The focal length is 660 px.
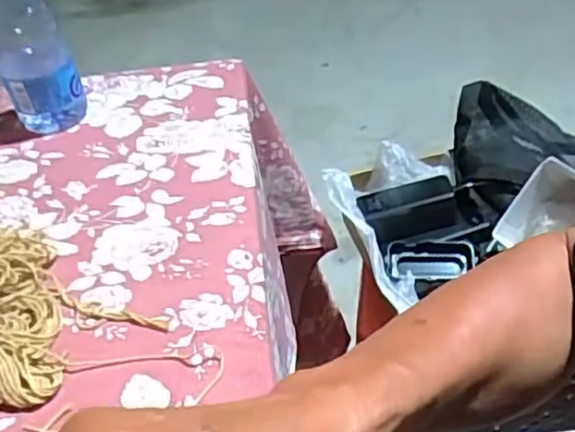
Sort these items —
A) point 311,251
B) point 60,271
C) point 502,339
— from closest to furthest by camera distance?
point 502,339 → point 60,271 → point 311,251

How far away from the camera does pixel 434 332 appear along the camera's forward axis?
0.317 meters

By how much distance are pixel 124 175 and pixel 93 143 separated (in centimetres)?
6.6

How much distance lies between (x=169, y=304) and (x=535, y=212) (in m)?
0.480

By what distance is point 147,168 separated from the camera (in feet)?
1.954

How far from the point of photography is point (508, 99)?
891mm

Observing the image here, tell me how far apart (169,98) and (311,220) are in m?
0.260

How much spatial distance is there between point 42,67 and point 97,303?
0.303 metres

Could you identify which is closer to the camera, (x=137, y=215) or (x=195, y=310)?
(x=195, y=310)

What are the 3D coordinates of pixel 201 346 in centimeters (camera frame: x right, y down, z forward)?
(-5.5, 8.5, 43.6)

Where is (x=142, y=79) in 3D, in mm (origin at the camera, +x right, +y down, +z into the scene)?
(-150, -143, 713)

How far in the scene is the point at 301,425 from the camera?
24.5cm

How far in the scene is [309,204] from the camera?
2.772 feet

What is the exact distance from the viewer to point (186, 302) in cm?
46.8

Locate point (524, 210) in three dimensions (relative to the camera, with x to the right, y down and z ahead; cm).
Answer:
(28.0, -0.7, 75.4)

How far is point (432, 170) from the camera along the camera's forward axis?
0.872m

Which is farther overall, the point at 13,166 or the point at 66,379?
the point at 13,166

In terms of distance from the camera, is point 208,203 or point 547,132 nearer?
point 208,203

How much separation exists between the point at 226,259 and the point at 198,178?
0.350 feet

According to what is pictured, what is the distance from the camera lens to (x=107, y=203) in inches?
22.12

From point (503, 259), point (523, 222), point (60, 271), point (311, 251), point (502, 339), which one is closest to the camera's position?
point (502, 339)

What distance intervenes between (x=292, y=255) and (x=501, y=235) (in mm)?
270

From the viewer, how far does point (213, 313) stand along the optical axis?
460 mm
